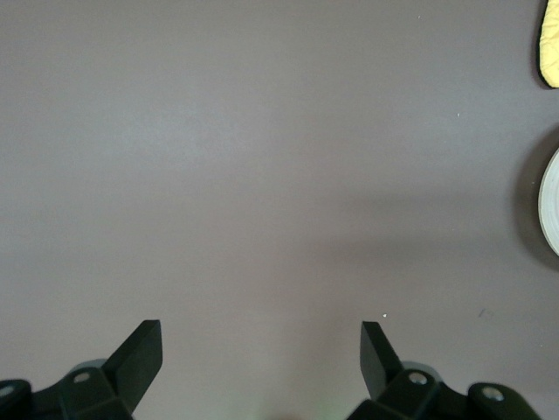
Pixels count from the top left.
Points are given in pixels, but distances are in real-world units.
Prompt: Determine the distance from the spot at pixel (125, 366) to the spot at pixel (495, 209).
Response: Estimated: 67.9 centimetres.

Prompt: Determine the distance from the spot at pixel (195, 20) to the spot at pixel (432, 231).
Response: Estimated: 57.0 centimetres.

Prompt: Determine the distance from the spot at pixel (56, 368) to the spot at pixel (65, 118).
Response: Estimated: 50.2 centimetres.

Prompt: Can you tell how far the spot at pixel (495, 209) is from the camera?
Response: The depth is 62.1 centimetres.

